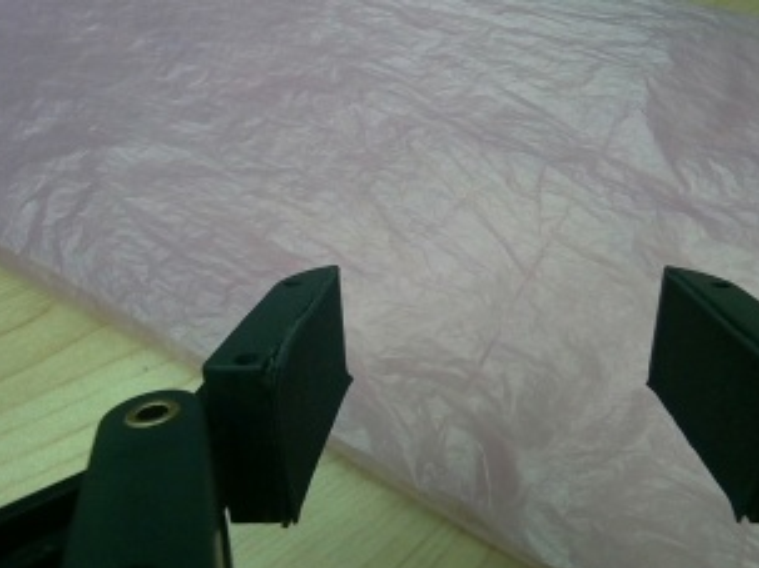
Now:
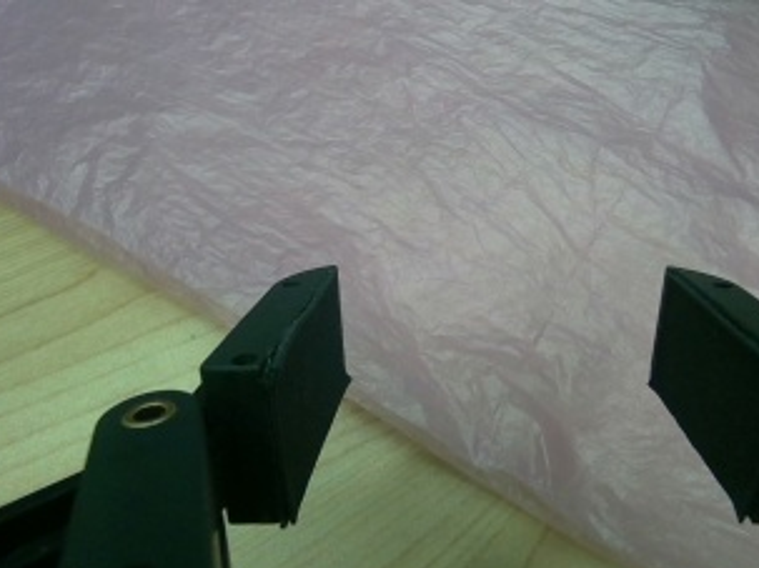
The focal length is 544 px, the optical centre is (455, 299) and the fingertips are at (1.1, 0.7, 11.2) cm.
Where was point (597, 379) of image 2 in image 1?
[541, 397]
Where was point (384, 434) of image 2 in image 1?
[331, 460]
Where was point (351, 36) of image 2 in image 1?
[306, 64]
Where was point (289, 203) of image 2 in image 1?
[240, 232]
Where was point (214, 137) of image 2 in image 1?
[167, 168]
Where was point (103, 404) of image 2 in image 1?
[55, 440]
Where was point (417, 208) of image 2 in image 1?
[367, 233]
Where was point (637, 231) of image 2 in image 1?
[582, 248]
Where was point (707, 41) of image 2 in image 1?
[652, 58]
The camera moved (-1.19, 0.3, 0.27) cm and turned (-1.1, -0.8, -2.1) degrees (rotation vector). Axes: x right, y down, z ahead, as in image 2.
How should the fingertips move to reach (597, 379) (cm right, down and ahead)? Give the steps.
Match in image 1: (541, 397)
Lens distortion: small
Corrected for the turn = (541, 397) rotated by (1.1, 0.8, 2.1) degrees = (545, 390)
Disparity in x = 545 − 597 = -52 px
Pixels from centre = 545 − 455 = 90 px
Depth = (focal length × move right − pixels from centre × move ahead) / disparity = (544 × (-1.19) − 90 × 0.27) / (-52) = (-647.36 − 24.3) / (-52) = -671.66 / (-52) = 12.9 cm
Right of the camera = (x − centre x) × depth / focal length = (597 − 455) × 12.9 / 544 = 3.4 cm
Down from the camera = (y − centre y) × depth / focal length = (379 − 299) × 12.9 / 544 = 1.9 cm
Offset = (right, down, depth) − fingertips = (3.4, 1.9, 12.9) − (1.1, 0.7, 11.2) = (2.3, 1.2, 1.7) cm
Between the fingers? maybe
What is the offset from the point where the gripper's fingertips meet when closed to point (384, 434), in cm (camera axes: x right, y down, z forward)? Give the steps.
Match in image 1: (331, 460)
Lens distortion: small
Corrected for the turn = (331, 460) rotated by (1.1, 0.8, 2.1) degrees = (334, 444)
Disparity in x = 334 − 384 = -50 px
Pixels from centre = 334 − 455 = -121 px
Depth = (focal length × move right − pixels from centre × move ahead) / disparity = (544 × (-1.19) − (-121) × 0.27) / (-50) = (-647.36 − (-32.67)) / (-50) = -614.69 / (-50) = 12.3 cm
Right of the camera = (x − centre x) × depth / focal length = (384 − 455) × 12.3 / 544 = -1.6 cm
Down from the camera = (y − centre y) × depth / focal length = (434 − 299) × 12.3 / 544 = 3.1 cm
Offset = (right, down, depth) − fingertips = (-1.6, 3.1, 12.3) − (1.1, 0.7, 11.2) = (-2.7, 2.4, 1.1) cm
Between the fingers? no
